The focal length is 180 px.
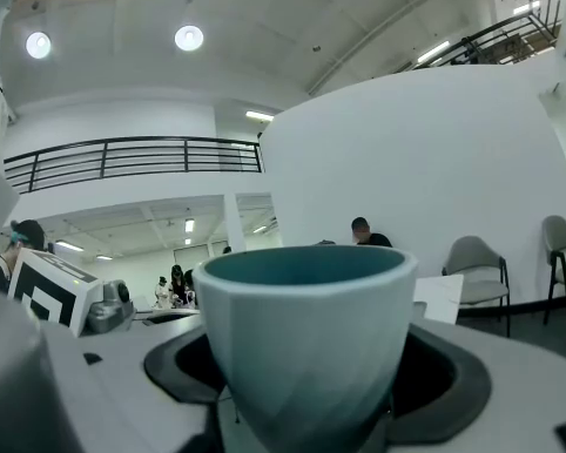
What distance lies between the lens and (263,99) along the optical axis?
171.96 inches

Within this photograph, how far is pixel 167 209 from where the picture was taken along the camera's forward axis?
357.6 centimetres

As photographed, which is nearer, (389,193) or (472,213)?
(472,213)

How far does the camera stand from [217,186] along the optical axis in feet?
10.577

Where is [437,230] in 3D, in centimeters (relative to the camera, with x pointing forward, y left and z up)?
(123.9, -137.3, -3.2)

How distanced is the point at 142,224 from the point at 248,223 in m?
3.700

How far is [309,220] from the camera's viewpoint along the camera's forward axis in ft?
8.945

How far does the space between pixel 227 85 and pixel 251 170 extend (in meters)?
2.543

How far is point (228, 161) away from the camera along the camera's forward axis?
3.686 metres

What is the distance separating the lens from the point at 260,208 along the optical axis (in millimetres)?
4959

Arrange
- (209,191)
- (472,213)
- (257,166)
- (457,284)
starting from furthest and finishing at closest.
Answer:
1. (257,166)
2. (209,191)
3. (472,213)
4. (457,284)

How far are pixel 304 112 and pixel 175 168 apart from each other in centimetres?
254.1

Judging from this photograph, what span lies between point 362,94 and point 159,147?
11.572 feet

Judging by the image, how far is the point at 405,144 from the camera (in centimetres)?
137.8

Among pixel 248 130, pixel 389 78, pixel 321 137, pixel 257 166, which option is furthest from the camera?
pixel 248 130

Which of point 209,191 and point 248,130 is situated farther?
point 248,130

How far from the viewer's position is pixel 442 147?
1.100m

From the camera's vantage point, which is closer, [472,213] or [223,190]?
[472,213]

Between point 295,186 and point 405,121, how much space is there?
6.206 ft

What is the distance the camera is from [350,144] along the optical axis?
6.289 ft

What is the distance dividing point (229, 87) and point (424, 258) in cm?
542.6

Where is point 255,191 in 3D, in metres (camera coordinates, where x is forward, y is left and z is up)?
(3.570, 0.563, 0.699)

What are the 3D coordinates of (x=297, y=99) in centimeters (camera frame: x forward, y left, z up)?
(505.7, -37.5, 414.1)
